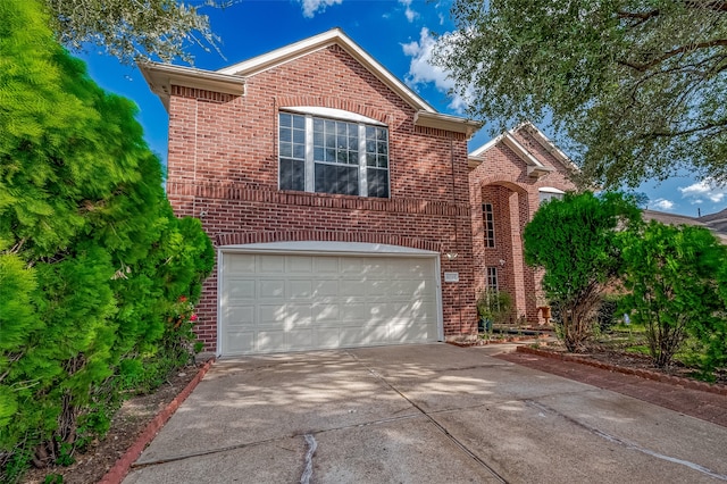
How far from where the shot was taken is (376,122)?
866 cm

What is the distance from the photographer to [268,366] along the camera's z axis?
5.96 m

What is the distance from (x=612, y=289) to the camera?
605cm

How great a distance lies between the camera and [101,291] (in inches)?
86.7

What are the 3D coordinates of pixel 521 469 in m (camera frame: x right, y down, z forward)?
(1.11, 1.60, 2.42)

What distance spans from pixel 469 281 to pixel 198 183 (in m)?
6.77

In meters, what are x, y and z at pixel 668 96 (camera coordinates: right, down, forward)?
(6.26, -3.00, 7.08)

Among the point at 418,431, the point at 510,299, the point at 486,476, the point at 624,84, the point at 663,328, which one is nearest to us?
the point at 486,476

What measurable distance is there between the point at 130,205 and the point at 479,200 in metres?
12.5

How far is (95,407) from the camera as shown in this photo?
8.73 feet

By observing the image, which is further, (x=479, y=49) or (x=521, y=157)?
(x=521, y=157)

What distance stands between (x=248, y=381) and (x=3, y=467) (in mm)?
2979

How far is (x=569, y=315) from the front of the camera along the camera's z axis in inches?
254

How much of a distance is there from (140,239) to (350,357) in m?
4.80

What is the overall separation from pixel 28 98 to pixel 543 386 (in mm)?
5533

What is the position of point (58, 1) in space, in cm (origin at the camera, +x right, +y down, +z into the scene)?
(-519, -409, 587)

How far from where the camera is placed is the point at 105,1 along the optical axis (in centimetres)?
633

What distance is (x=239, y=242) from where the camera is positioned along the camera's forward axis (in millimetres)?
7086

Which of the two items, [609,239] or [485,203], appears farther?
[485,203]

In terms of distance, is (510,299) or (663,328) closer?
(663,328)

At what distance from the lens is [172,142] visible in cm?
697

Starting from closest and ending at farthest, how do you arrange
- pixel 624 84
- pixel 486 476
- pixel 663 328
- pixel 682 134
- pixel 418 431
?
pixel 486 476 → pixel 418 431 → pixel 663 328 → pixel 624 84 → pixel 682 134

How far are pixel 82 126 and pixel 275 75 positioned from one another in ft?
21.8
